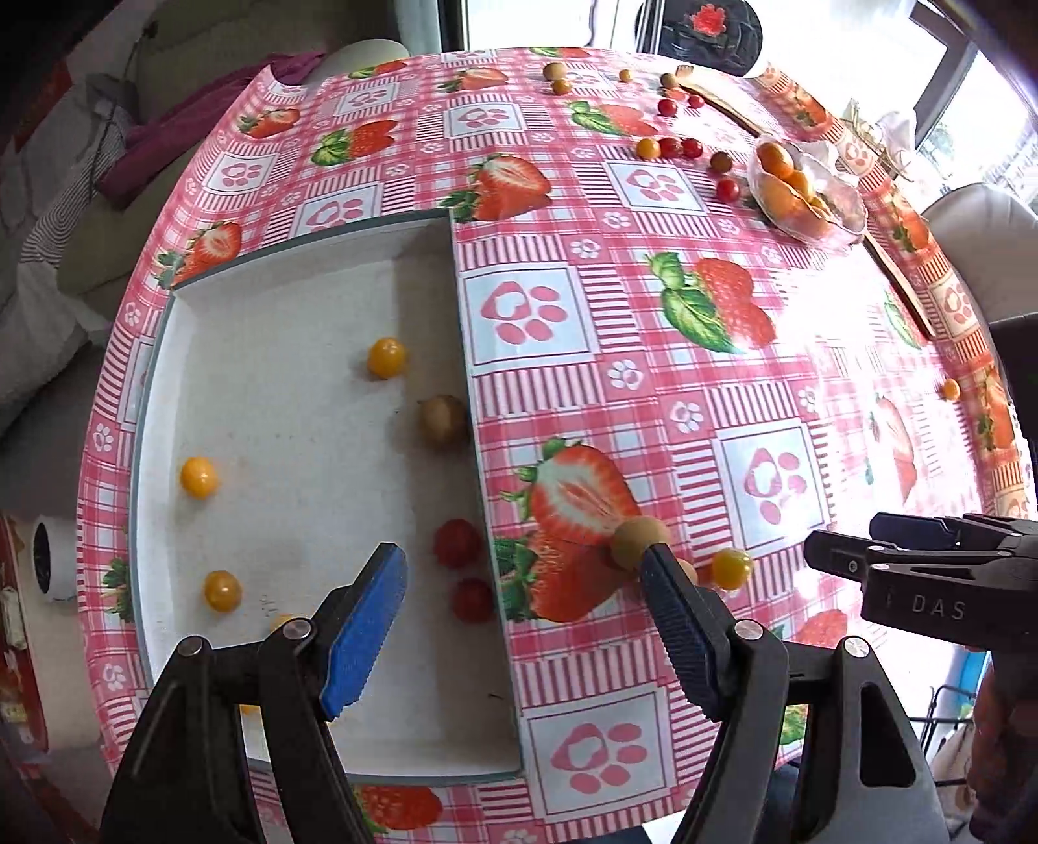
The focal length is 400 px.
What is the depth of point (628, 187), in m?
0.257
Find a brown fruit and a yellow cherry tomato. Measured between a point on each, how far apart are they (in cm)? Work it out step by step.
Brown fruit: at (441, 414), depth ~ 17.2 cm
Yellow cherry tomato: at (200, 479), depth ~ 16.2 cm
Offset across the image ~ 14.0 cm
Depth offset = 17.2 - 16.2 = 1.0 cm
Distance = sqrt(offset across the image**2 + depth offset**2) = sqrt(14.0**2 + 1.0**2) = 14.0 cm
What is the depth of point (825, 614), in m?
0.171
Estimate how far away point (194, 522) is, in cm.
17.3
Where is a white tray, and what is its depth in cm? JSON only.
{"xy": [261, 382], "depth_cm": 19.9}
